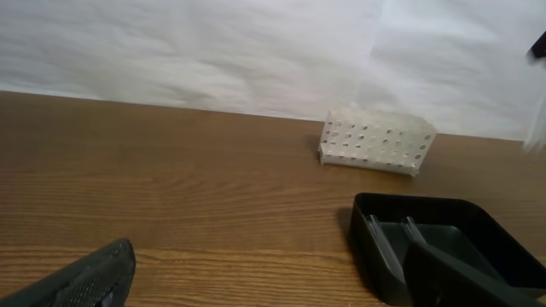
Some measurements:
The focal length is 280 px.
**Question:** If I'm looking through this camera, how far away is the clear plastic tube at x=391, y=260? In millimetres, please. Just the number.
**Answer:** 318

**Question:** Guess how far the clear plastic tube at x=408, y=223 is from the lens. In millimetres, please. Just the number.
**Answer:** 369

